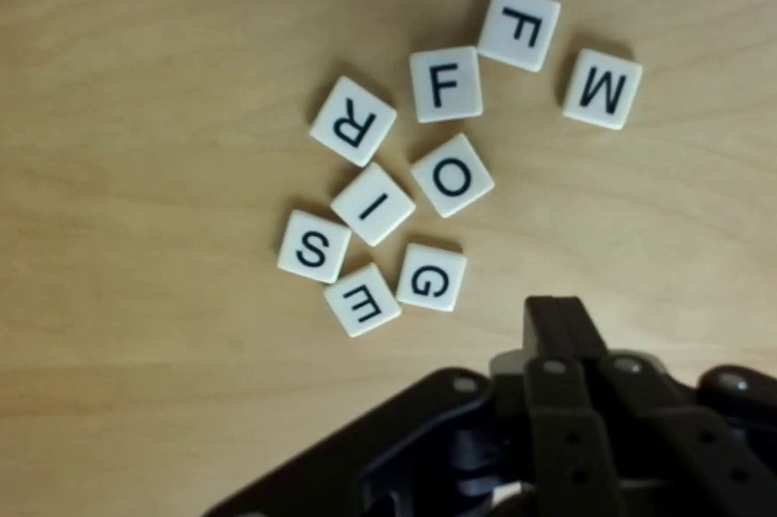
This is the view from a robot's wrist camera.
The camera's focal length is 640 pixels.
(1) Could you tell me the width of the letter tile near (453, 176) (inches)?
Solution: A gripper closing on the letter tile near (453, 176) needs an opening of about 0.8 in.
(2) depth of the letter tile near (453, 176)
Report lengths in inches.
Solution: Relative to the camera, the letter tile near (453, 176) sits at a depth of 7.4 in.
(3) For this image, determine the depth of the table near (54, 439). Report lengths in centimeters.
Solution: The distance between the lens and the table near (54, 439) is 21.4 cm.
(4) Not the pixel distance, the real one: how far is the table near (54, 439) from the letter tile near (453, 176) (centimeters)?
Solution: From the table near (54, 439) to the letter tile near (453, 176) it is 16.0 cm.
